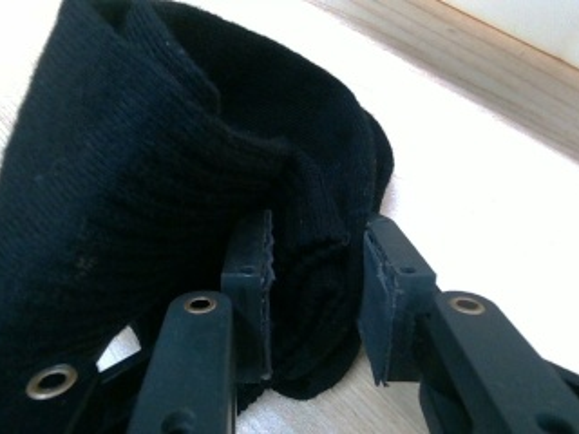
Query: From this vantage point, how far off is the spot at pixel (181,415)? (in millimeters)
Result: 46
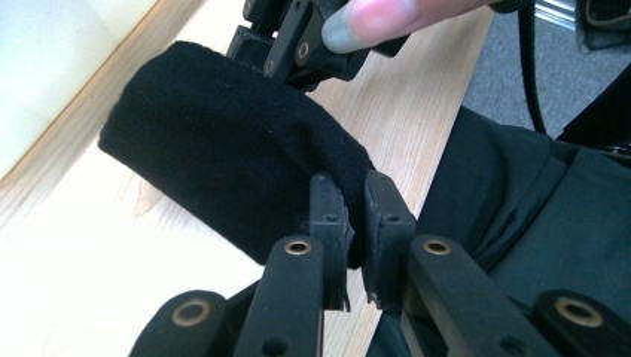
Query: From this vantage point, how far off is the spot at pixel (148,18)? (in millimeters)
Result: 198
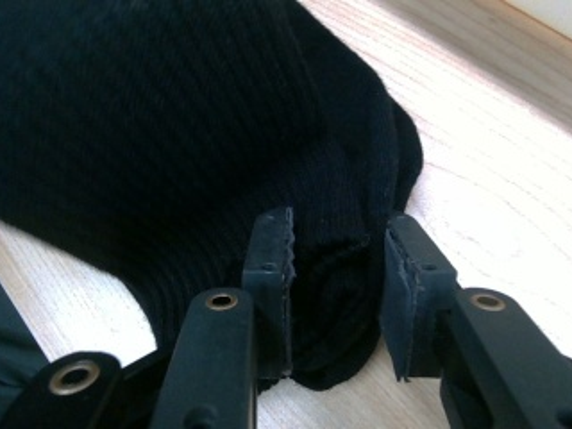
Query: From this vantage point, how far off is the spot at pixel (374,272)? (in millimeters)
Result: 87
